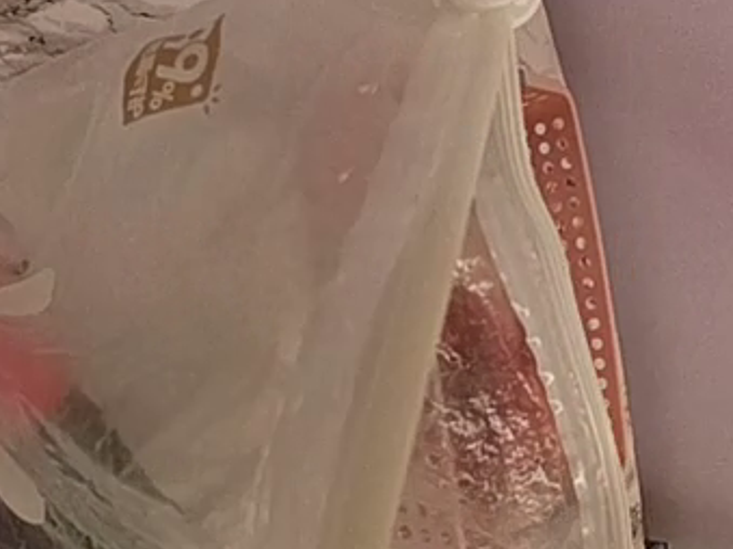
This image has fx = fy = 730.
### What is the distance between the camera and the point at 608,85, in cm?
70

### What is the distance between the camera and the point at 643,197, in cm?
70

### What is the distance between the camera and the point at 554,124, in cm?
52

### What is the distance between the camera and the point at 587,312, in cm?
52

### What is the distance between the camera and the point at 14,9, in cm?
31

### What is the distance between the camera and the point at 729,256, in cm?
64

